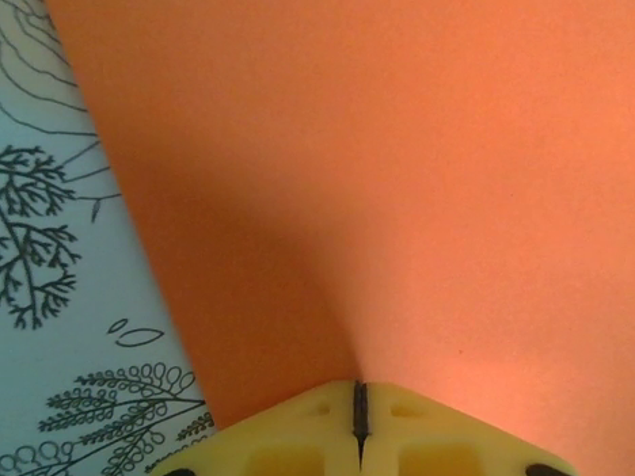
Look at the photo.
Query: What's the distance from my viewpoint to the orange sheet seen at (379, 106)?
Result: 8.4 cm
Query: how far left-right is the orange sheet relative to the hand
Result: right 0.3 cm
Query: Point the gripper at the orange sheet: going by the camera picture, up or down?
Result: up
